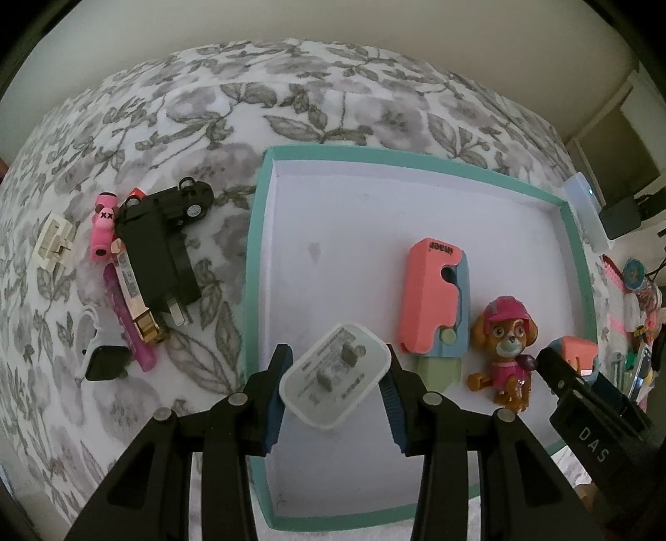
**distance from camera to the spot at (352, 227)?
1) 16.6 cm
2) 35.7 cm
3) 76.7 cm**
1) 16.6 cm

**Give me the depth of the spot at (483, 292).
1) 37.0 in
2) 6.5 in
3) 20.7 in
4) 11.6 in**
2) 6.5 in

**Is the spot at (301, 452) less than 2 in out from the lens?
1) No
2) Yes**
1) No

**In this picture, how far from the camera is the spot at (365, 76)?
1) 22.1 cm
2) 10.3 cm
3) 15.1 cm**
1) 22.1 cm

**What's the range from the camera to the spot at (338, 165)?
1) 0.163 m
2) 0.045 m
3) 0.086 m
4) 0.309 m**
1) 0.163 m

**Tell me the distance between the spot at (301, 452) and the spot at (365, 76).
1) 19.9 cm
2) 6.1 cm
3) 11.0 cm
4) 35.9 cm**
4) 35.9 cm

